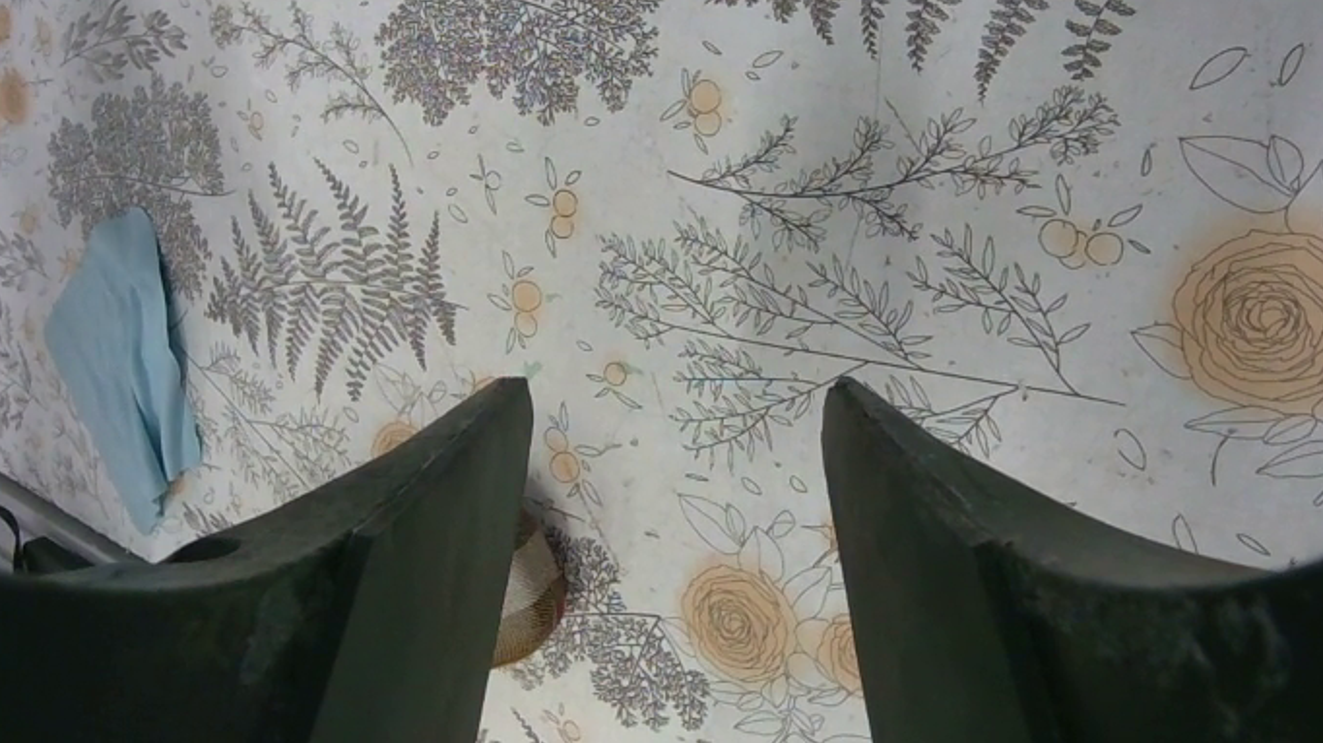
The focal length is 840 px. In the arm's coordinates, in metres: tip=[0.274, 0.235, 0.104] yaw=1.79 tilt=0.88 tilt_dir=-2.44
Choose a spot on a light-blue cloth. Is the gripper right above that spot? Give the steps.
Light-blue cloth: at (105, 324)
Spot straight below the gripper: (852, 316)
Gap right in the picture ≈ -0.394 m
Gap up in the picture ≈ -0.031 m
Picture right, in the arm's axes = (cos(yaw), sin(yaw)) = (cos(1.79), sin(1.79)) = (-0.217, 0.976)
Picture up, in the arm's axes = (-sin(yaw), cos(yaw)) = (-0.976, -0.217)
Move = gap right × picture right + gap up × picture up = -0.394 × (-0.217, 0.976) + (-0.031) × (-0.976, -0.217) = (0.116, -0.378) m
New position = tip + move = (0.274, 0.235) + (0.116, -0.378) = (0.390, -0.143) m
Length of the move = √(0.116² + (-0.378)²) = 0.395 m
Lined up (within 0.02 m)? 0.395 ≥ 0.02, so no
